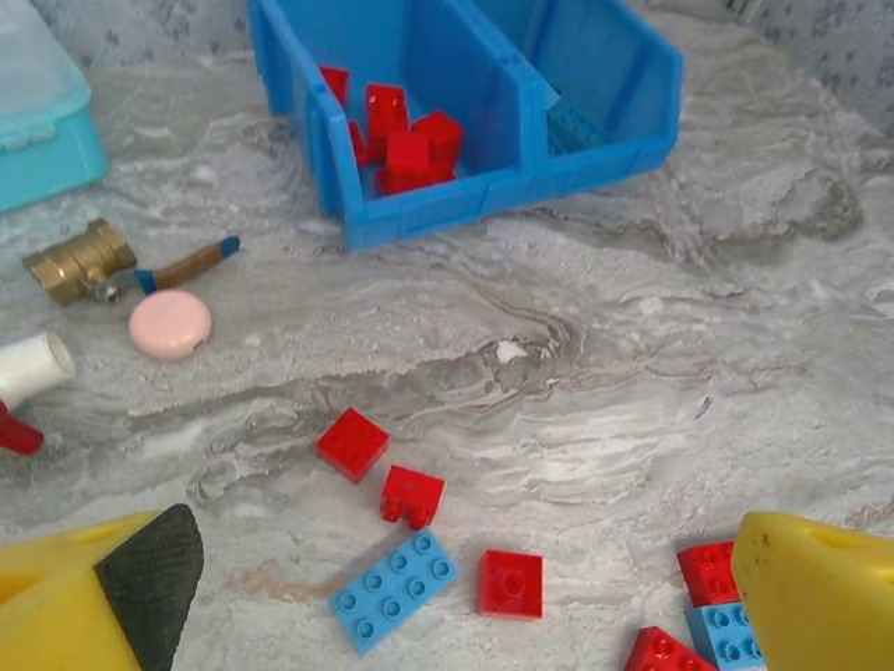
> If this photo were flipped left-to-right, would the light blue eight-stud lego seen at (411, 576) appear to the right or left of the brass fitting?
Left.
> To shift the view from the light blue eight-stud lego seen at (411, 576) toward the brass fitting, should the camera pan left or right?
Left.
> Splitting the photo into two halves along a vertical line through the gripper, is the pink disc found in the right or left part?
Left.
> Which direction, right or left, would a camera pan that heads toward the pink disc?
Left.
